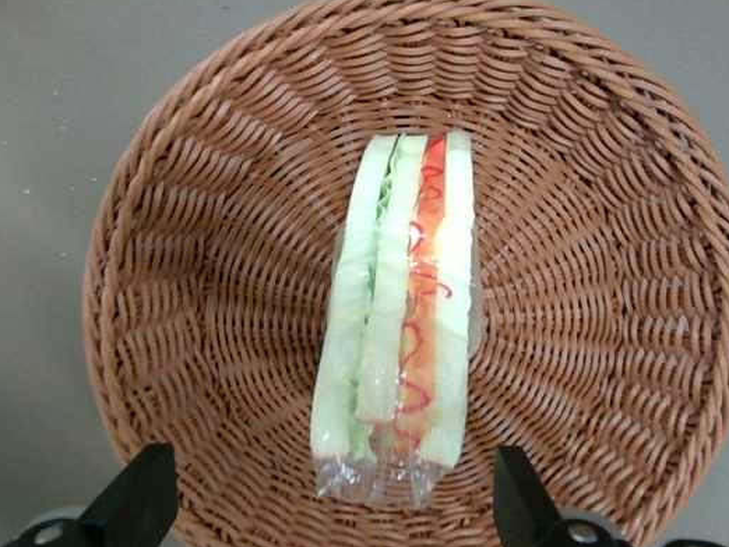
By my estimate, point x=0, y=189 is 28.5 centimeters from the camera.
Depth comparison of point x=387, y=350 and point x=94, y=102: the farther is point x=94, y=102.
A straight line from point x=638, y=482 to point x=239, y=391 would be 20.2 centimeters long.
The photo places point x=725, y=66 at a depth of 26.6 centimeters.
The distance of point x=725, y=66 from point x=94, y=102 is about 31.8 centimeters.
Point x=0, y=189 and point x=185, y=482 are 17.8 centimeters apart.
The camera depth at point x=638, y=482 is 24.9 centimeters.
Point x=185, y=482 appears at a camera distance of 25.9 centimeters.
